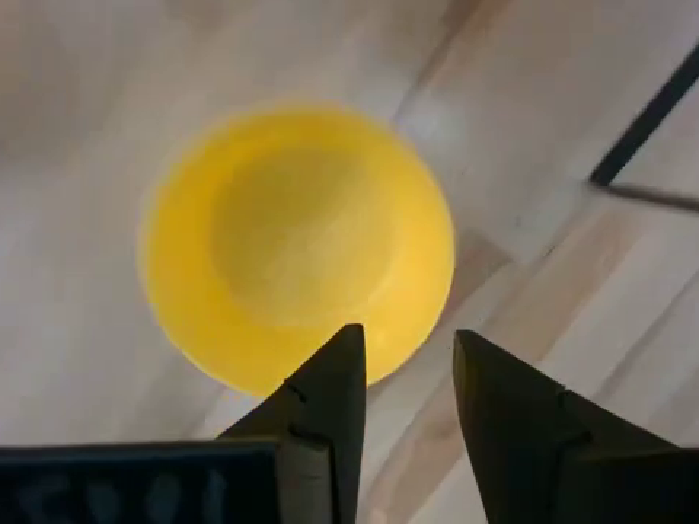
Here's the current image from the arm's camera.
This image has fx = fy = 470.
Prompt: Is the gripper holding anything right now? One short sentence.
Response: No, the jaws are open with nothing between them.

Prompt: For this image, determine the depth of point [377, 473]. Measure in inches.
Response: 11 inches

Prompt: Can you tell how far the yellow bowl at [297, 246] is from the camera in inches?
Response: 9 inches

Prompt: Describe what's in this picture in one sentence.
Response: A gripper with open dark jaws is above a plain yellow bowl on a light wood surface, with a thin black angled piece at the right edge.

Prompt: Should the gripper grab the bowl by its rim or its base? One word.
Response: Rim

